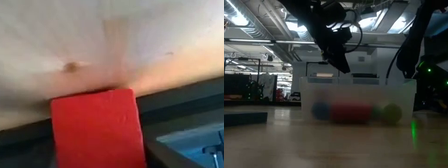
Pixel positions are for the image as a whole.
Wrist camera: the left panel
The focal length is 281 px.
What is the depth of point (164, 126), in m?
0.13
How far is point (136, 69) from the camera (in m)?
0.09
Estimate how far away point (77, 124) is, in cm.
9.6
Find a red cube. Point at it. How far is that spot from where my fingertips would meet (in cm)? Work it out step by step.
Where the fingertips would meet: at (99, 155), depth ≈ 10.9 cm
Red cube: at (97, 127), depth ≈ 9.5 cm
Ahead = object depth - fingertip depth = 9.5 - 10.9 = -1.4 cm
Right of the fingertips ≈ -0.2 cm
Down from the fingertips ≈ -1.2 cm
Straight-line distance = √(ahead² + right² + down²) = √((-1.4)² + (-0.2)² + (-1.2)²) = 1.9 cm
